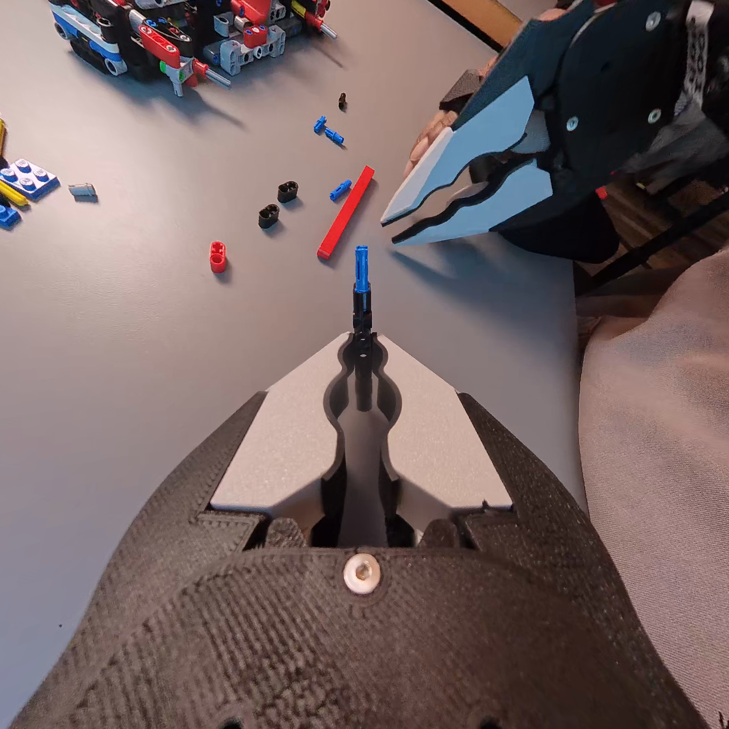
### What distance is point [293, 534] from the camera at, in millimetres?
Estimated at 58 mm.

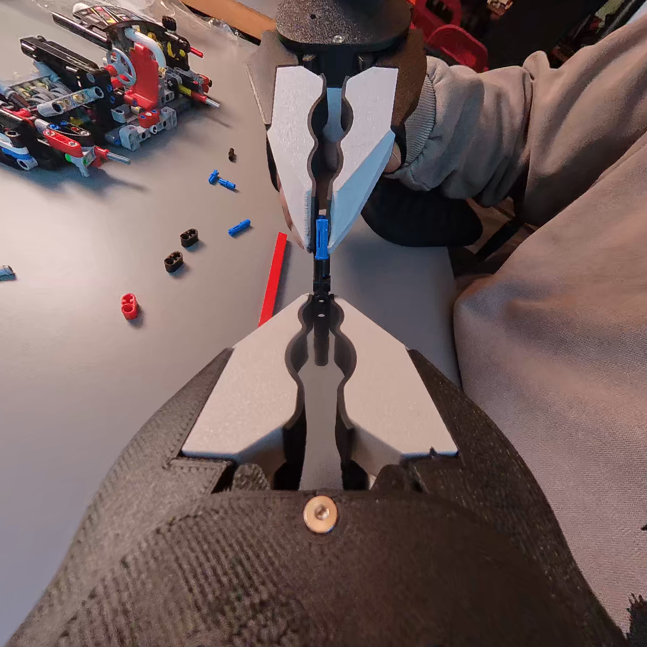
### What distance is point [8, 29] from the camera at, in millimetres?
Estimated at 287 mm.

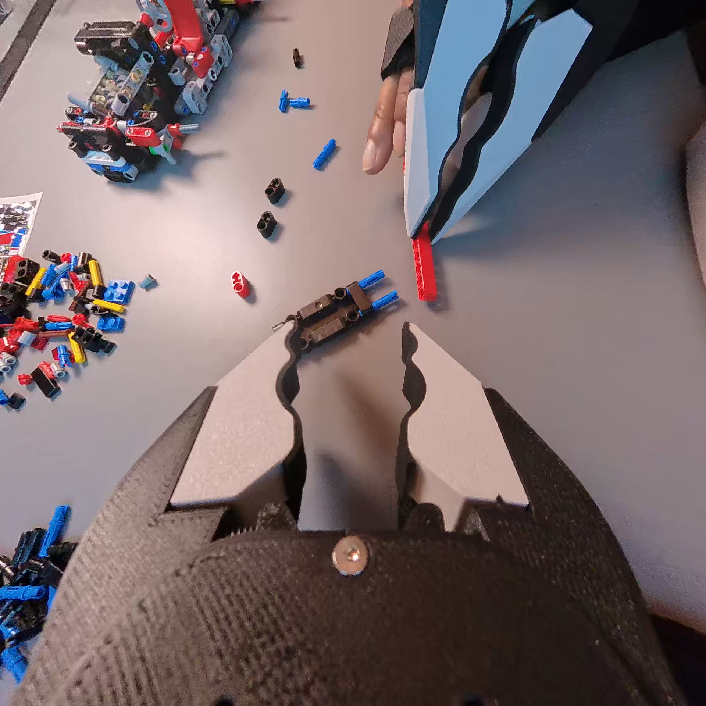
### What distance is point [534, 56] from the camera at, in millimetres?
Estimated at 126 mm.

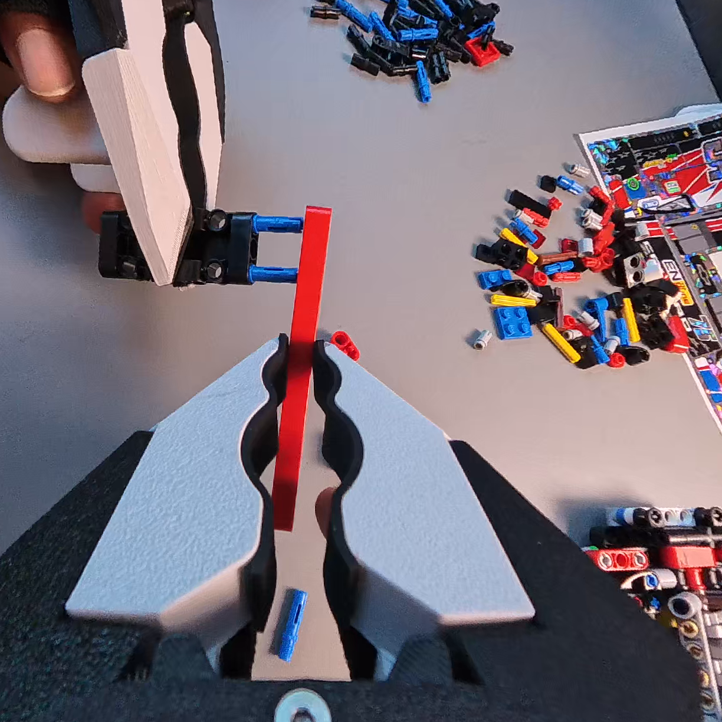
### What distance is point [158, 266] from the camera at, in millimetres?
Estimated at 149 mm.

